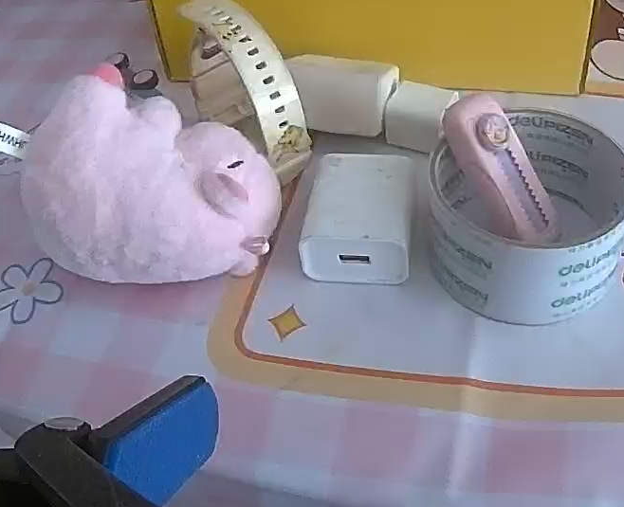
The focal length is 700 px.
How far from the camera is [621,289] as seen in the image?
26.7 centimetres

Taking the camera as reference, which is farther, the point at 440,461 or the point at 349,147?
the point at 349,147

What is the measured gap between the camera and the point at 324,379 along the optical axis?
0.259 metres

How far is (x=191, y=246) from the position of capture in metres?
0.269

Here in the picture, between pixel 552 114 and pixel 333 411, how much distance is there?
0.150m

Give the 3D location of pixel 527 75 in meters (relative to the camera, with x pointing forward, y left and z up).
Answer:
(0.349, -0.111, 0.093)

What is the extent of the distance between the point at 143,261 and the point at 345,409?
0.312ft

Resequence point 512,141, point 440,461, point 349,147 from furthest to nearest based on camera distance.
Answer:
point 349,147 → point 512,141 → point 440,461

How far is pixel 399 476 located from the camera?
229 mm

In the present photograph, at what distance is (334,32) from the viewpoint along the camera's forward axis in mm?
354

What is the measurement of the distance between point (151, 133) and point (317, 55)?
13.1cm

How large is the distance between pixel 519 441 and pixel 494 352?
0.038 m

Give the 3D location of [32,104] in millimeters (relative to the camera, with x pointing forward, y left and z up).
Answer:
(411, 176, 88)

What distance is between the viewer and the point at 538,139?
0.288 metres

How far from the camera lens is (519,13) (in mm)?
322

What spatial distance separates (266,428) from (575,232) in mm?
150

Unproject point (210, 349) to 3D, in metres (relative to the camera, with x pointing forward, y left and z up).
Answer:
(0.276, 0.041, -0.037)

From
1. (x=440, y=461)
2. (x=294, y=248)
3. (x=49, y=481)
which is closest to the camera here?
(x=49, y=481)

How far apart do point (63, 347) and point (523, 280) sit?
0.187 metres

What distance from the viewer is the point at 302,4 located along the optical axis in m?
0.346

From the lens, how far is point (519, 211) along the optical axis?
0.267 metres

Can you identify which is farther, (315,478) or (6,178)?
(6,178)

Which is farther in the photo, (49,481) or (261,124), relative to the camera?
(261,124)
